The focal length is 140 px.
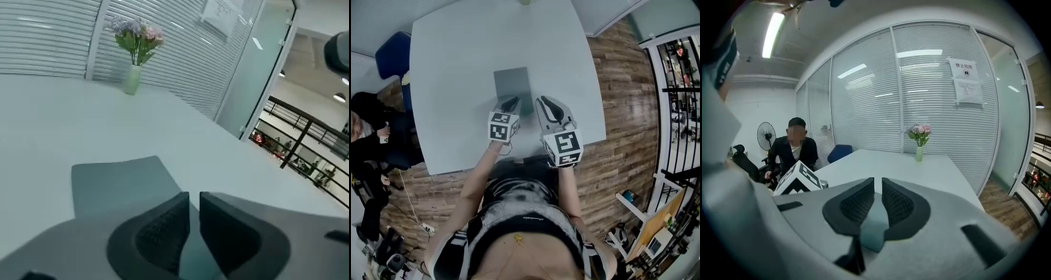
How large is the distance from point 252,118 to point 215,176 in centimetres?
195.2

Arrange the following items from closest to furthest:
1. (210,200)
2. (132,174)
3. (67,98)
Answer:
(210,200), (132,174), (67,98)

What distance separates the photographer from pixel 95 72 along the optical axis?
0.611m

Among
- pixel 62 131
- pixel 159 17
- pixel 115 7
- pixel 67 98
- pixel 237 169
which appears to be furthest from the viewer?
pixel 159 17

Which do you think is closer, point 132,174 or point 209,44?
point 132,174

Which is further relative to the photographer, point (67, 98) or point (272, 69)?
point (272, 69)

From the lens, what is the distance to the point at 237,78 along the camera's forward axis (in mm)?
1246

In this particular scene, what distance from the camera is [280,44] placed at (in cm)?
132.7

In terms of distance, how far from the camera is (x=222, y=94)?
3.915 ft

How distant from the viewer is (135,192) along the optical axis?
0.690 ft

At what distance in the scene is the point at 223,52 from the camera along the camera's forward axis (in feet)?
3.011

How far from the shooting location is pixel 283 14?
1.055 metres

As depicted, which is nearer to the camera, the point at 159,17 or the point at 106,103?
the point at 106,103

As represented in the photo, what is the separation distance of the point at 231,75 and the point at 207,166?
1.097 metres

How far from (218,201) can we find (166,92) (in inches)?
30.15

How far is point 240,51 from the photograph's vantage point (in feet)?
3.261

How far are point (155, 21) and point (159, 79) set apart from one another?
328 mm

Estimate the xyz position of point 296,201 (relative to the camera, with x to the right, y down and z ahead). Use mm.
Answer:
(298, 167, 278)

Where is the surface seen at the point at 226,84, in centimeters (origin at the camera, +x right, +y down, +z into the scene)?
(46.2, -49.1, 114.9)

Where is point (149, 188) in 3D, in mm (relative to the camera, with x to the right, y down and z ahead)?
(-39, 77, 223)

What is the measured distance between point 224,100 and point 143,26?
1.036 metres

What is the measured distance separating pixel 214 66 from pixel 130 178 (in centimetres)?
102.2

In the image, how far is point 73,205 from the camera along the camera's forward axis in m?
0.159
